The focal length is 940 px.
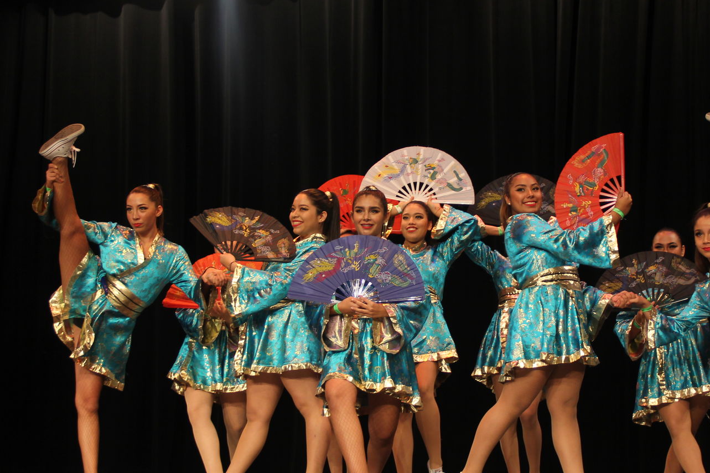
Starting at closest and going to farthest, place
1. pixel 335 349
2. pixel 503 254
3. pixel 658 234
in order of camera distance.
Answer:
pixel 335 349, pixel 658 234, pixel 503 254

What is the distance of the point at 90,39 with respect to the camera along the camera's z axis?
23.1 feet

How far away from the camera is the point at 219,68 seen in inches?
264

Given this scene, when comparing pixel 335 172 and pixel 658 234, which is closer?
pixel 658 234

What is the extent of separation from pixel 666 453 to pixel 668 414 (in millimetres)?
1278

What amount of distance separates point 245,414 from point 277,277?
0.97 metres

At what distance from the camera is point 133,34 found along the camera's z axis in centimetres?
690

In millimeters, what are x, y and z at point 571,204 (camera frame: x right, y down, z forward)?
(1006, -147, 4320)

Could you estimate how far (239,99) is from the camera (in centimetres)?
663

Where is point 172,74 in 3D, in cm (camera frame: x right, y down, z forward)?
(-128, -114, 672)

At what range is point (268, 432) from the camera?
19.5 ft

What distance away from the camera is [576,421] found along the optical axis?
13.0ft

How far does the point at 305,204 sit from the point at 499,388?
135 centimetres

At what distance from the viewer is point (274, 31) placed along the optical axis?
6.69 meters

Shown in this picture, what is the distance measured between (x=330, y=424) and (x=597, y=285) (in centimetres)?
149

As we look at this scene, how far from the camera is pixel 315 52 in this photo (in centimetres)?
655

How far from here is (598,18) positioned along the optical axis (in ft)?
19.3

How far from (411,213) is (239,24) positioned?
263 cm

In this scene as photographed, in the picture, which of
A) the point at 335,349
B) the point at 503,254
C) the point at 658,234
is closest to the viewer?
the point at 335,349

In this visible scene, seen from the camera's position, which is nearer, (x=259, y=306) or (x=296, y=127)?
(x=259, y=306)

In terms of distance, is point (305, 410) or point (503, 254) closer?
point (305, 410)

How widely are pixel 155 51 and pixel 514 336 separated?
12.9ft

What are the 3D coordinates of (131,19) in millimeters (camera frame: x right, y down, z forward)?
(-1604, -1566, 6912)
